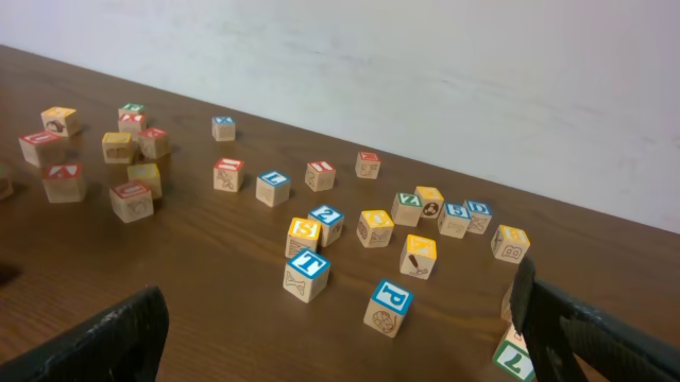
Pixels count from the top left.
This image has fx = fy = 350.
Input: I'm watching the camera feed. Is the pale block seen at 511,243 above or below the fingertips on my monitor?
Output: The pale block seen at 511,243 appears above the fingertips in the shot.
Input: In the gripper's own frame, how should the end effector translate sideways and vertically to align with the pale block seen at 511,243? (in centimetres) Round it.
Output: Move 20 centimetres right and 15 centimetres down.
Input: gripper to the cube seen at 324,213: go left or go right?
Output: The cube seen at 324,213? left.
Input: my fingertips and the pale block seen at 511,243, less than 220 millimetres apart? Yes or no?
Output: no
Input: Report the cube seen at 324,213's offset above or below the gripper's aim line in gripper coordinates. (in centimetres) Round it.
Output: Shift 11 centimetres down.
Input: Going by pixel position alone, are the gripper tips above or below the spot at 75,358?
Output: The gripper tips appear above the spot at 75,358 in the image.
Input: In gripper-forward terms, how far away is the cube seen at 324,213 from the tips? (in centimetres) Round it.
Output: About 26 centimetres along the axis.
